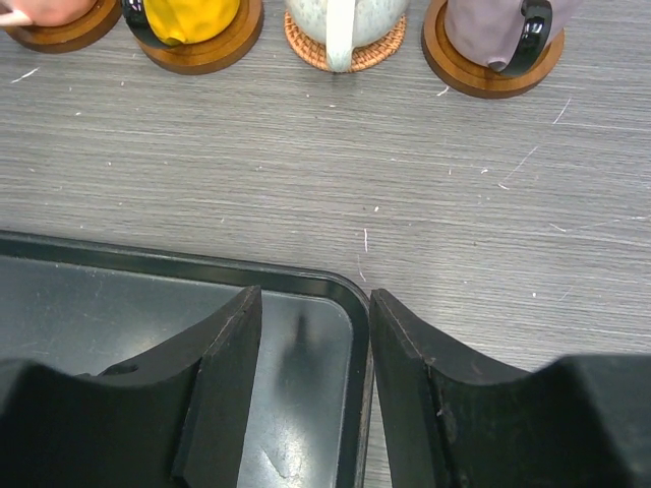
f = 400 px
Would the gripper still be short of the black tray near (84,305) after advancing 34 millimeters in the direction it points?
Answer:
yes
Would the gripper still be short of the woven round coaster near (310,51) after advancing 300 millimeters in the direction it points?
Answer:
no
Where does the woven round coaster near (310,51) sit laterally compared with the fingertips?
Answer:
left: 5 millimeters
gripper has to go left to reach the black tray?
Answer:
yes
